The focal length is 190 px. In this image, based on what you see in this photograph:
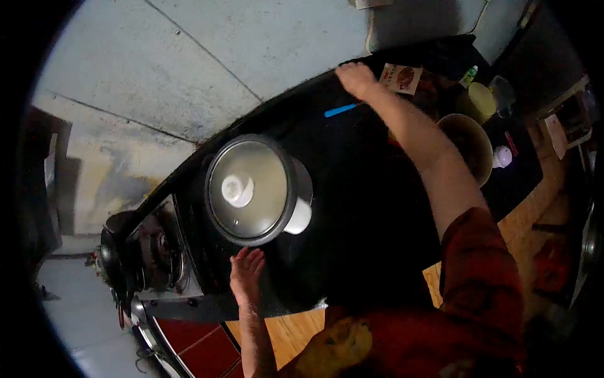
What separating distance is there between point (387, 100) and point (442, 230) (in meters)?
0.237

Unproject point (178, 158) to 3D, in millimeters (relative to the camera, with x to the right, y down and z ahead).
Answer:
(-436, -92, 505)

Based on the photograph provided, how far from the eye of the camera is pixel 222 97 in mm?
387

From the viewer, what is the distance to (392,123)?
0.979 feet

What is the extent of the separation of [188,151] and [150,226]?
29.1 cm

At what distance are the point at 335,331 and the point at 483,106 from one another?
0.601m

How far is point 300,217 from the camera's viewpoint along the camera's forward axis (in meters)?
0.326

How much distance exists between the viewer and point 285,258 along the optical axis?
0.461 metres

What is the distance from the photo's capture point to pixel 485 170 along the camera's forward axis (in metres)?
0.298

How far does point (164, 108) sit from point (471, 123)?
0.663 metres

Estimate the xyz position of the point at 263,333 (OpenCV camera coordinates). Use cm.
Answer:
(-11.4, 32.9, 33.5)

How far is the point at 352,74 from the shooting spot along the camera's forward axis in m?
0.361

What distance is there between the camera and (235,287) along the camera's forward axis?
34.5cm

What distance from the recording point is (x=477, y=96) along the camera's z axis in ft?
1.031

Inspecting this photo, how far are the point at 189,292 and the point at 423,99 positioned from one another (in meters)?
0.877

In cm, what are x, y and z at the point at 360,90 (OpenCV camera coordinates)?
(9.3, -19.9, 35.4)

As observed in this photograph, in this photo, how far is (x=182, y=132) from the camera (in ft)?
1.370
